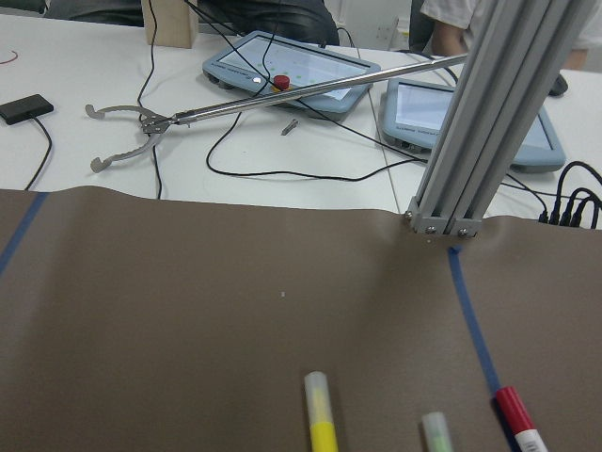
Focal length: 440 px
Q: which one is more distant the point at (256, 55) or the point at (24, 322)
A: point at (256, 55)
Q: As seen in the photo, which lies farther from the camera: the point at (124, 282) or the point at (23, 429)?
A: point at (124, 282)
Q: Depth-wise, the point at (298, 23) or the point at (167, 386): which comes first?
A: point at (167, 386)
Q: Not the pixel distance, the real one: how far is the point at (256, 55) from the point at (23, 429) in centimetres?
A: 75.8
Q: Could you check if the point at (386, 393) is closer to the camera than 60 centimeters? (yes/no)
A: yes
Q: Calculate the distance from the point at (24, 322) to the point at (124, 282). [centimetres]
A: 7.7
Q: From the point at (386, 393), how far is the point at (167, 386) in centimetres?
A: 15.9
